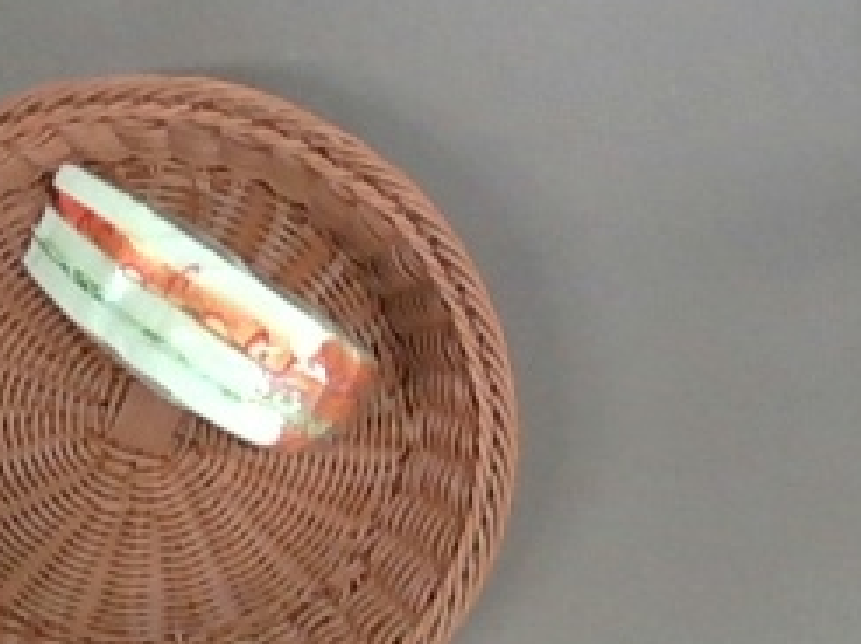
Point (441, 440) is 1.2 in above the table.
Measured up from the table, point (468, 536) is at 2.0 in.
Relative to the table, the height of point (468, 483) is 1.7 in.
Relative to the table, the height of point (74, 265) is 2.0 in.
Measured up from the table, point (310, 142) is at 2.1 in.
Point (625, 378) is 0.0 in above the table.
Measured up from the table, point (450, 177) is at 0.0 in.
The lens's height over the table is 22.2 in.
